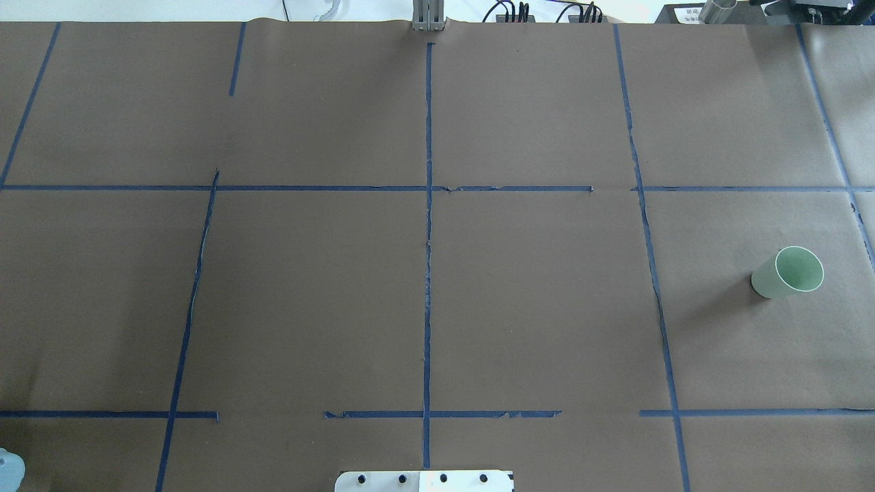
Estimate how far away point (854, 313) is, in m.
0.819
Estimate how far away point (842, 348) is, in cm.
79.7
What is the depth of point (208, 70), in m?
0.987
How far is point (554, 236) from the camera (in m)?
0.862
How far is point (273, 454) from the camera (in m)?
0.733
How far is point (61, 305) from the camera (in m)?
0.811
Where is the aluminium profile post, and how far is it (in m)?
(428, 15), 0.994 m
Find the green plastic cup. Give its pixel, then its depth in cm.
(797, 268), 80.0 cm
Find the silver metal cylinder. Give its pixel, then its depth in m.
(714, 11), 1.076 m
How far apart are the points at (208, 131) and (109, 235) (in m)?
0.261
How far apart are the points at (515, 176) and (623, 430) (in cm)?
47.4
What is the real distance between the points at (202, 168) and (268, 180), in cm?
13.0
